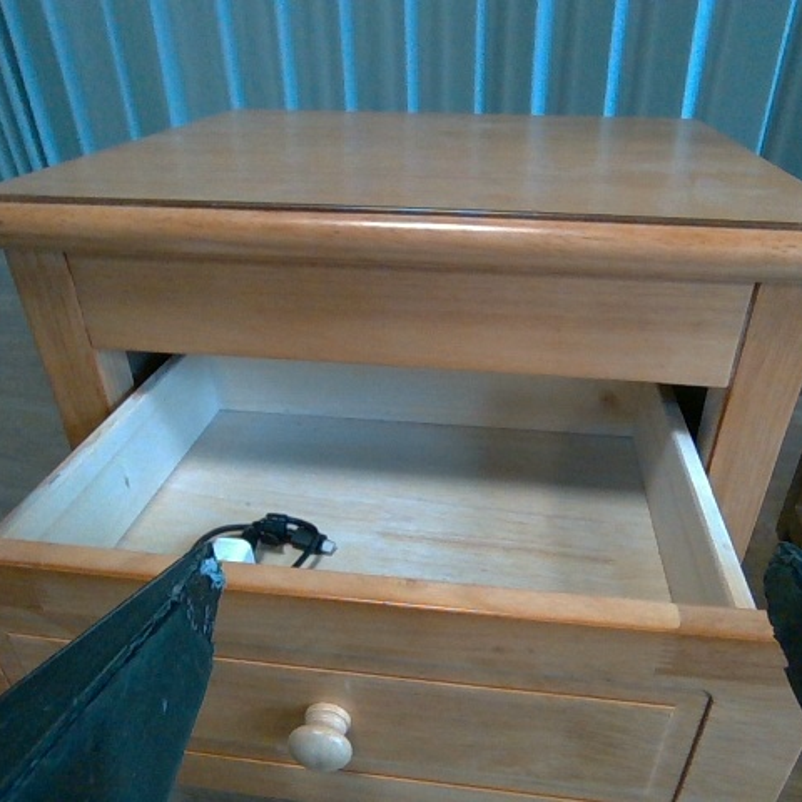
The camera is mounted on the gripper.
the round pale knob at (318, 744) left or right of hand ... left
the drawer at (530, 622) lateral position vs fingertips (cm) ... right 2.8
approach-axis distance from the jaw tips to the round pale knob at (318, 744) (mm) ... 81
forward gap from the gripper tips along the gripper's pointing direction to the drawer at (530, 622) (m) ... 0.088
